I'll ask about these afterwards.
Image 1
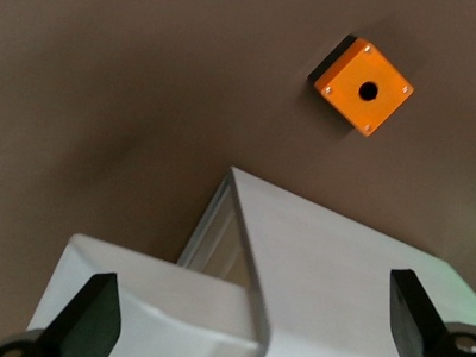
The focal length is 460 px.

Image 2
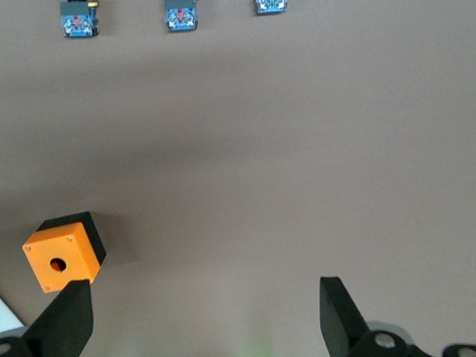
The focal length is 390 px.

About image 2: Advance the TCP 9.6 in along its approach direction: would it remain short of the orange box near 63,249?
yes
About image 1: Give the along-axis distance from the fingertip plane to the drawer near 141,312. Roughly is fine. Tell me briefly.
4 in more.
